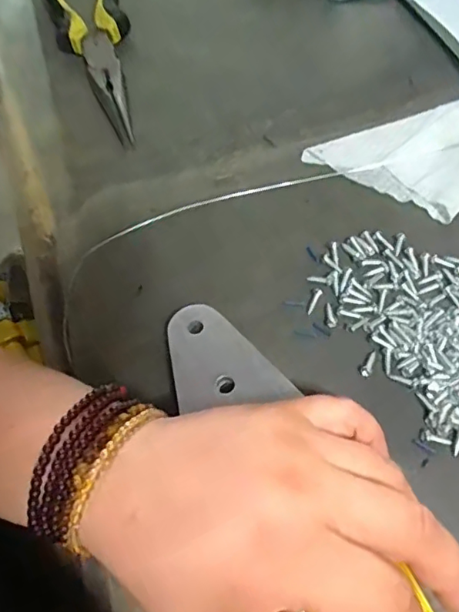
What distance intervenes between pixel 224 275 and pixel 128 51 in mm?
192

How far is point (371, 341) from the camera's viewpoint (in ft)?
0.93

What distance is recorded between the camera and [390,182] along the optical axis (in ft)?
1.08

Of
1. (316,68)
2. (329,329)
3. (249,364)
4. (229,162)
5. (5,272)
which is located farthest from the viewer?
(5,272)

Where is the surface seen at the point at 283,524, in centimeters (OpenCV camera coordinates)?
(1.7, 6.7, 16.7)

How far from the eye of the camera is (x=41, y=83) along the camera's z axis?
0.37 metres

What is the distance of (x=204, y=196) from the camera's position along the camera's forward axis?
0.33 m

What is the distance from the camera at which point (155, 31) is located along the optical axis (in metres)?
0.41

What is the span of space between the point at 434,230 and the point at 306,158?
0.09 meters

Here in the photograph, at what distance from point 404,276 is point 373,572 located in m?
0.17

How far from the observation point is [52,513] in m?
0.19

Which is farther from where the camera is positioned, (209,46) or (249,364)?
(209,46)

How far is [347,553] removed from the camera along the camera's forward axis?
0.17 m

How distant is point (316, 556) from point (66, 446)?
9.6 centimetres

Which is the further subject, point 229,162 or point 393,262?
point 229,162

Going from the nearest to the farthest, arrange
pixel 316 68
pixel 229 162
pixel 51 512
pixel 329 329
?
pixel 51 512
pixel 329 329
pixel 229 162
pixel 316 68

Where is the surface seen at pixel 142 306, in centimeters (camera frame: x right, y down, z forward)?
(-4.8, 0.0, 30.2)

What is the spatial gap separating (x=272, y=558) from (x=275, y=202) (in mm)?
218

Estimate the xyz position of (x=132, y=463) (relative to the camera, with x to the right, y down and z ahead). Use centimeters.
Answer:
(-3.5, 5.7, 19.6)

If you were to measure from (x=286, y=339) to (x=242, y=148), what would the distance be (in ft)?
0.45

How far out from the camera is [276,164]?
0.35m

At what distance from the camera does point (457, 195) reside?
32.0 cm
